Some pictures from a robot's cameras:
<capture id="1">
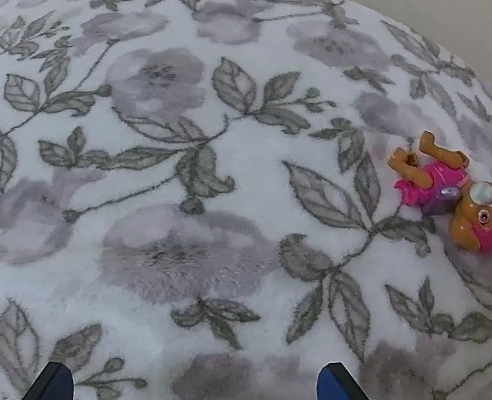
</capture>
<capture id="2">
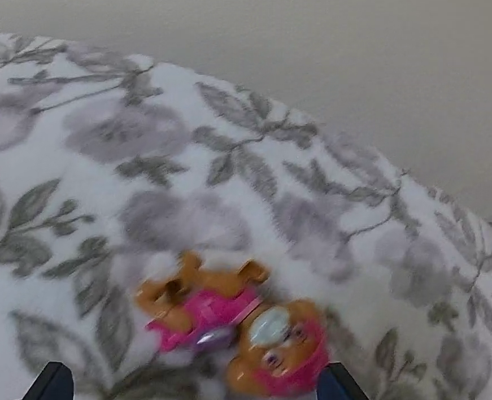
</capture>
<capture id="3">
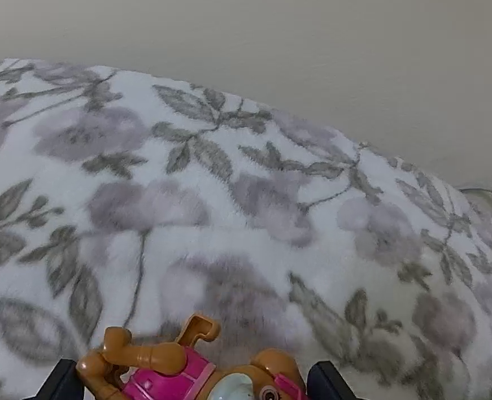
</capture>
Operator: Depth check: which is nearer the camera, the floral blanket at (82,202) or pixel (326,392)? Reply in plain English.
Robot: Pixel (326,392) is the nearer one.
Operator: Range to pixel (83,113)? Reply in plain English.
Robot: It's roughly 243 mm from the lens.
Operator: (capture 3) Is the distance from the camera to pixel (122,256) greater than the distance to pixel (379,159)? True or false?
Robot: false
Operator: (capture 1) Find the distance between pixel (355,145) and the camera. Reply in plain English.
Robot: I'd estimate 199 mm.
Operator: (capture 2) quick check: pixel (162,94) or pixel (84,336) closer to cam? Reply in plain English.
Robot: Pixel (84,336) is nearer.
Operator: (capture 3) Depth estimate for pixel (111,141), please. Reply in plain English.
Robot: It's roughly 228 mm from the lens.
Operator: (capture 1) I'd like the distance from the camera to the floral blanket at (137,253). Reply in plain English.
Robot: 155 mm from the camera.
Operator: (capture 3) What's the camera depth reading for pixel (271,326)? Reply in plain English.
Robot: About 168 mm.
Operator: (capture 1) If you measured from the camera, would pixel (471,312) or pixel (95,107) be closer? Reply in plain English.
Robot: Looks like pixel (471,312).
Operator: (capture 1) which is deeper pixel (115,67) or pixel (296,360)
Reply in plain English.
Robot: Pixel (115,67), I'd say.
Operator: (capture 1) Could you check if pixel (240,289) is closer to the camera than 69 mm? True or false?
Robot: false
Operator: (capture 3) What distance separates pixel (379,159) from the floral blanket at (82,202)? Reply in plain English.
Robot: 256 mm
